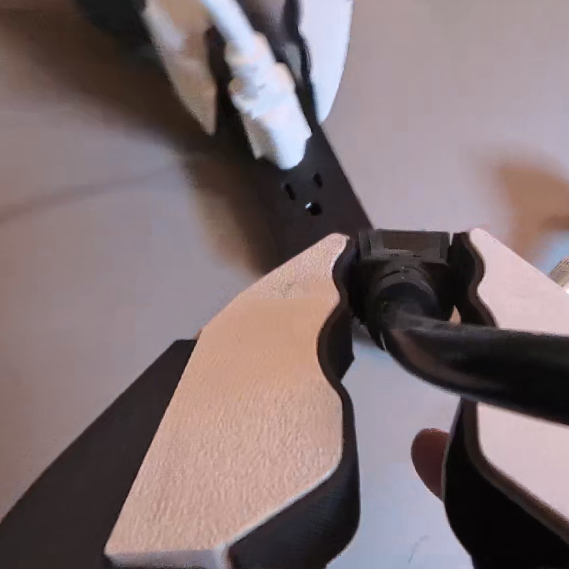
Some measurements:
What distance is the black plug at 399,257 from the camera at? -> 12.0 cm or so.
Depth-wise, the spot at 275,387 or the spot at 21,258: which comes first? -> The closer one is the spot at 275,387.
How far back from the lens is the strip at 315,195? -> Approximately 24.0 cm.
Compare the depth of the spot at 272,249 and the spot at 528,470. Which is farther? -> My answer is the spot at 272,249.
Let me know the depth of the spot at 66,378. -> 24.4 cm, roughly.
Please report the distance between the lens and the spot at 93,65. -> Looks like 31.2 cm.
Work out how far the spot at 506,282 is from the camera's viewpoint. -> Estimated at 9.8 cm.
